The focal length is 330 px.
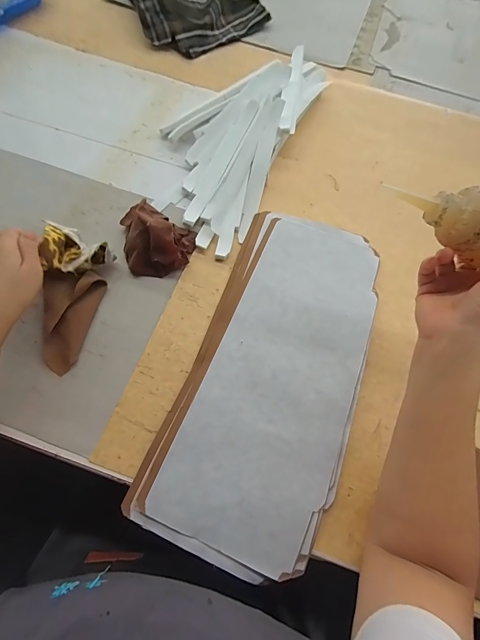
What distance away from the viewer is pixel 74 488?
49.7 centimetres

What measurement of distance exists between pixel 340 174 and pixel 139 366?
1.464 feet

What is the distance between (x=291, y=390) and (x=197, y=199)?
12.44 inches

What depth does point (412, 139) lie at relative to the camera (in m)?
0.58

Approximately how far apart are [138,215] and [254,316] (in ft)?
0.66

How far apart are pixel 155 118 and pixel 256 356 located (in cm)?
46.5

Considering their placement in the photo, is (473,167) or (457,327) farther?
(473,167)

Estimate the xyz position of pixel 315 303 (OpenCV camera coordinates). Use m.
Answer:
(0.103, -0.023, 0.444)

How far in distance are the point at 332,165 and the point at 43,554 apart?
744 millimetres

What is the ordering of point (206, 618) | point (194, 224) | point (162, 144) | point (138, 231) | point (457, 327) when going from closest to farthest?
point (206, 618), point (457, 327), point (138, 231), point (194, 224), point (162, 144)

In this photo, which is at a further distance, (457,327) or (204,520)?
(204,520)

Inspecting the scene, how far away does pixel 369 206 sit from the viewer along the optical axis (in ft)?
1.75

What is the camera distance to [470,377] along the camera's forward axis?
11.28 inches

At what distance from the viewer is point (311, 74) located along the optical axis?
0.61 m

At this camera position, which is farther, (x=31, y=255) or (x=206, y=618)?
(x=31, y=255)

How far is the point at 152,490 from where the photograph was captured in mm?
341

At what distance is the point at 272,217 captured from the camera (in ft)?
1.64

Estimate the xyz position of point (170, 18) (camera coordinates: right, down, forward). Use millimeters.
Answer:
(-131, -569, 617)

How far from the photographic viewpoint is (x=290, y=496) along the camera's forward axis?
345mm

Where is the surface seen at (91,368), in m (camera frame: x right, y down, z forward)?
(-0.180, 0.058, 0.395)

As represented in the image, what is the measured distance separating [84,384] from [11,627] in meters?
0.22

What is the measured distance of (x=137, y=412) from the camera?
0.38 metres

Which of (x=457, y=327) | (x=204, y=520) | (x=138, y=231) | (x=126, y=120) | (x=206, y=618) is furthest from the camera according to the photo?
(x=126, y=120)
